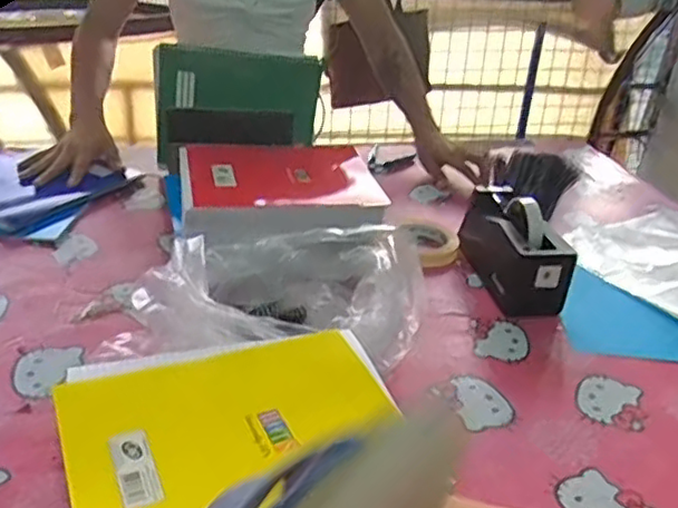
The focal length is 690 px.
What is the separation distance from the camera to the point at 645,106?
2.368m

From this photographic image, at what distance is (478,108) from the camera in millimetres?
2133

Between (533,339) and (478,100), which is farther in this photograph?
(478,100)

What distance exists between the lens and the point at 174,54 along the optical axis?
105.2 centimetres

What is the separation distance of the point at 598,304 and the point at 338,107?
4.152 ft

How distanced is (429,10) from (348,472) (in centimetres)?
187.2

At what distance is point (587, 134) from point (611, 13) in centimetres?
38.1

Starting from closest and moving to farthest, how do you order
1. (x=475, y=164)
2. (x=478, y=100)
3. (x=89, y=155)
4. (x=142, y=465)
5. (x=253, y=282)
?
(x=142, y=465), (x=253, y=282), (x=89, y=155), (x=475, y=164), (x=478, y=100)

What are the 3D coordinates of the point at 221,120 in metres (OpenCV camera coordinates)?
(-0.191, -0.217, 1.118)

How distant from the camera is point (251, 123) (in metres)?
1.132

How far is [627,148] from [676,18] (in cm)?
45.9

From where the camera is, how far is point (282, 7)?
133.3cm

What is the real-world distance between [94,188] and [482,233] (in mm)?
610

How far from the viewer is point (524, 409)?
71.2 cm

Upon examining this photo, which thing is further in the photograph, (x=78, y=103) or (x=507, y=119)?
(x=507, y=119)

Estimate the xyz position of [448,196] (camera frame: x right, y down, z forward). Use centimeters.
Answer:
(19.1, -10.0, 119.3)

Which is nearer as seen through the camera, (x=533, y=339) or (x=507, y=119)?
(x=533, y=339)

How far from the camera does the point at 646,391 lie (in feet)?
2.464

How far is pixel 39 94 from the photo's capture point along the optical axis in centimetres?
171.8

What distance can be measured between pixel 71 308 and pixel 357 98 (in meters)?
1.283

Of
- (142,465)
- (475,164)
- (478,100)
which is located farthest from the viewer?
(478,100)

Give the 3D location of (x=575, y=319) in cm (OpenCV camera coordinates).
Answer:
(29.3, 8.1, 84.8)

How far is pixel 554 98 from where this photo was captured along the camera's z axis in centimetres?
220.5
